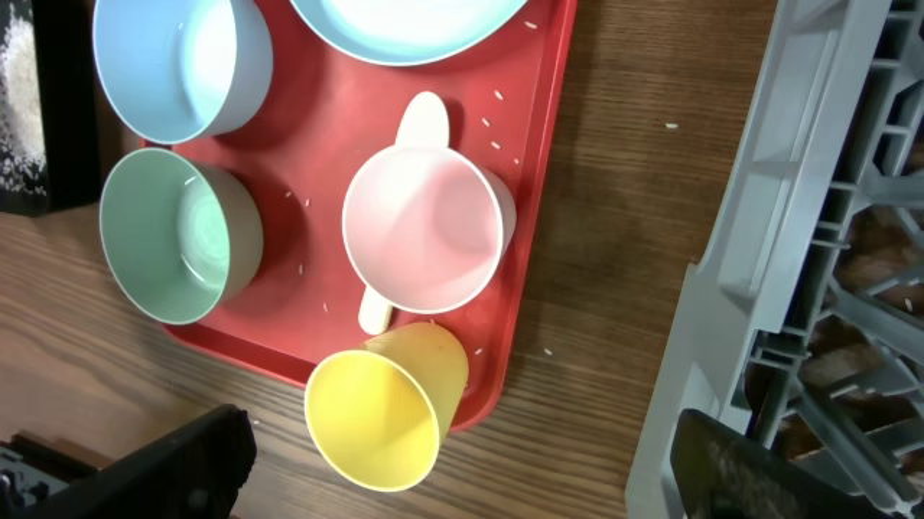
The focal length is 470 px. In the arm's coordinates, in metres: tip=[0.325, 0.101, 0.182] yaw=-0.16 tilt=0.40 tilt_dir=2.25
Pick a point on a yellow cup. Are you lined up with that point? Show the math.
Yellow cup: at (383, 389)
Going straight down, the gripper lands at: (556, 267)
Offset right in the image ≈ -0.101 m
Offset up in the image ≈ -0.078 m
Image right, in the arm's axes = (cos(yaw), sin(yaw)) = (cos(-0.16), sin(-0.16)) = (0.987, -0.159)
Image up, in the arm's axes = (-sin(yaw), cos(yaw)) = (0.159, 0.987)
Move = offset right × image right + offset up × image up = -0.101 × (0.987, -0.159) + (-0.078) × (0.159, 0.987) = (-0.112, -0.061) m
New position = tip + move = (0.325, 0.101) + (-0.112, -0.061) = (0.213, 0.040) m
Distance to move = √((-0.112)² + (-0.061)²) = 0.128 m
Lined up (within 0.02 m)? 0.128 ≥ 0.02, so no
